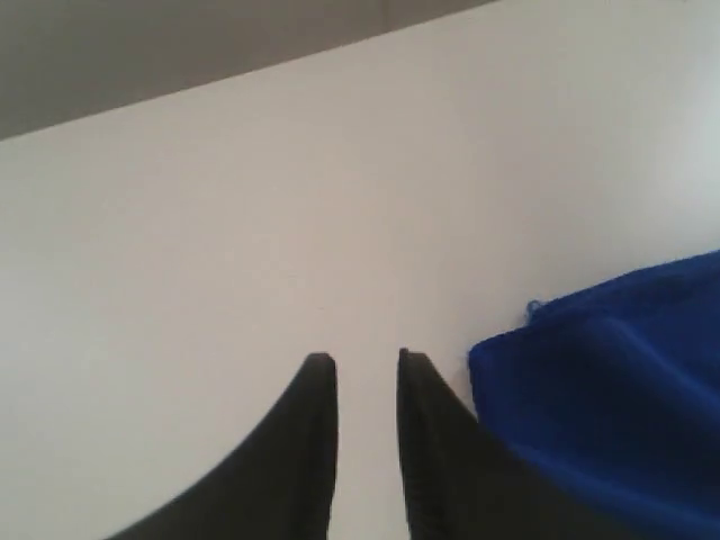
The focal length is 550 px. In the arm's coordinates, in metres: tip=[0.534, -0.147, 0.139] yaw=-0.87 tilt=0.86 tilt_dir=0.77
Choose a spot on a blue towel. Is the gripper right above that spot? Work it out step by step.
Blue towel: at (601, 393)
Where the gripper would land: (385, 469)
Gap right in the image ~ 0.088 m
Gap up in the image ~ 0.029 m
Image right, in the arm's axes = (cos(yaw), sin(yaw)) = (cos(-0.87), sin(-0.87)) = (0.645, -0.764)
Image up, in the arm's axes = (-sin(yaw), cos(yaw)) = (0.764, 0.645)
Move = gap right * image right + gap up * image up = 0.088 * (0.645, -0.764) + 0.029 * (0.764, 0.645) = (0.079, -0.049) m
New position = tip + move = (0.534, -0.147) + (0.079, -0.049) = (0.613, -0.196) m
Distance to move = sqrt(0.079**2 + (-0.049)**2) = 0.093 m
Lined up (within 0.02 m)? 0.093 >= 0.02, so no
